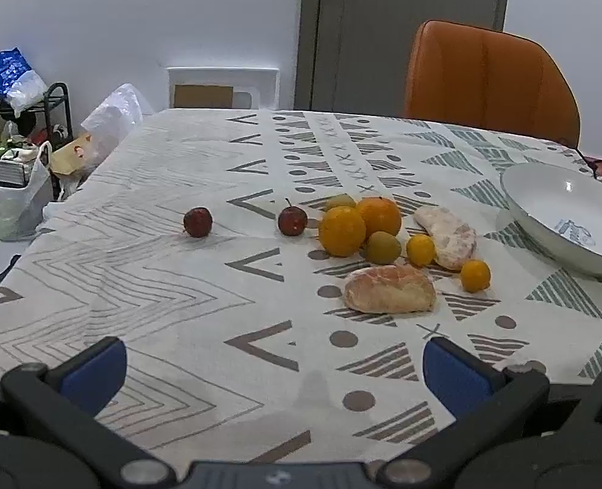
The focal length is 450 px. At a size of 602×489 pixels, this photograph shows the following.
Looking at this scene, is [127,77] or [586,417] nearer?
[586,417]

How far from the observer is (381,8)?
1633 mm

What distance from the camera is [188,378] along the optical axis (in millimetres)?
240

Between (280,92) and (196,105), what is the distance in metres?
0.351

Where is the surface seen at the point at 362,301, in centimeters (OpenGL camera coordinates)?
(4.2, -3.9, -30.4)

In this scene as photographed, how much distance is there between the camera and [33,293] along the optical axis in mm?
281

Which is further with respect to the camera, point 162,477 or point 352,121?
point 352,121

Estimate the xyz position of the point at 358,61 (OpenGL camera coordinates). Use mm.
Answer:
(243, 755, -1752)

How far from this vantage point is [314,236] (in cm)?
38.1

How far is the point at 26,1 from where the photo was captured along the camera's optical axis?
1.457 m

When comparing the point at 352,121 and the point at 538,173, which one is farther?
the point at 352,121

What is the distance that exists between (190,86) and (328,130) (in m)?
1.305

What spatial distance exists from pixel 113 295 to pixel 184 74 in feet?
5.309

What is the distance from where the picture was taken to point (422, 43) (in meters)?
0.838

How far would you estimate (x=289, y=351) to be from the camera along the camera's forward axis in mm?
268

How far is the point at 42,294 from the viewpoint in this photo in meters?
0.282

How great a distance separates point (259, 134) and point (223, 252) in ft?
0.863

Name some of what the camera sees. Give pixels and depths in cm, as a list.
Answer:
- tablecloth (173, 266): 32.5 cm
